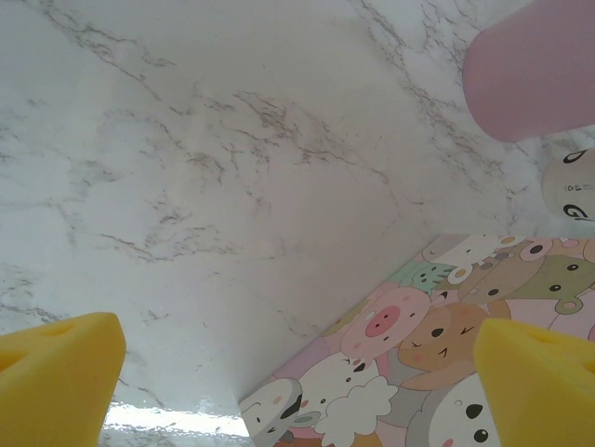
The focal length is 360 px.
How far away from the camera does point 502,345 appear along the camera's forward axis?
0.273 feet

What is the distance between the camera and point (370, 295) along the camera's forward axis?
0.278 m

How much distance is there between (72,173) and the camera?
210 millimetres

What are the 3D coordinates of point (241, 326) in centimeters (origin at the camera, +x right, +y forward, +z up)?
(-3.7, 24.6, -7.0)

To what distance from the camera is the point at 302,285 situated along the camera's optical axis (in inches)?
10.30

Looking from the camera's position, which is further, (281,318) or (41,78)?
(281,318)

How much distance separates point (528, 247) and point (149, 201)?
0.778 ft

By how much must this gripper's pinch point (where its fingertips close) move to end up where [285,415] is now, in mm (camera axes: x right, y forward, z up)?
(-7, 114, -82)

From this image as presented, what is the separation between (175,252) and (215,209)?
37mm

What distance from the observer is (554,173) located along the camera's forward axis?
33.9 cm

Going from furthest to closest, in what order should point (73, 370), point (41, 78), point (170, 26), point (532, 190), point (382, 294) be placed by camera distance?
point (532, 190) → point (382, 294) → point (170, 26) → point (41, 78) → point (73, 370)

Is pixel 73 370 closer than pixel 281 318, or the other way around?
pixel 73 370

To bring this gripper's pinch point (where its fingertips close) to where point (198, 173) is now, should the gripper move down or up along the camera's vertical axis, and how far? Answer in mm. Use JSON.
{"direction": "up", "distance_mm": 62}

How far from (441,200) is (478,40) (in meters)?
0.143

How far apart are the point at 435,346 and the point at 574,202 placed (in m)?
0.240

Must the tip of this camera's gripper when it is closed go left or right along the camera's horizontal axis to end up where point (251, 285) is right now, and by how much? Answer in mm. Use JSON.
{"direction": "left", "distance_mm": 31}

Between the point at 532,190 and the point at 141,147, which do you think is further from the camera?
the point at 532,190

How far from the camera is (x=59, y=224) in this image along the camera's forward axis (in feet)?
0.680

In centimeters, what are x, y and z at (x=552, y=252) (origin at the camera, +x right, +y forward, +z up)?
(14.8, 20.6, -1.7)

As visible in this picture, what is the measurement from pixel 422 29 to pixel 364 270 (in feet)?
0.672

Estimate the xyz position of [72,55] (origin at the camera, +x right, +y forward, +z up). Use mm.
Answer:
(-131, 209, 97)

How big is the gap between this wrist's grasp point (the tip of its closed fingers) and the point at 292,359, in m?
0.176

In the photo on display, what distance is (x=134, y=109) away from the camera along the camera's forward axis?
0.221 metres

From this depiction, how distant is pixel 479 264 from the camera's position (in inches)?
9.26

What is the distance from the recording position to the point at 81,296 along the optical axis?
0.211 meters

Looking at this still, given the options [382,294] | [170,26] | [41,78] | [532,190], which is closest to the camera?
[41,78]

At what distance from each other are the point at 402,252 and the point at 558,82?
0.532ft
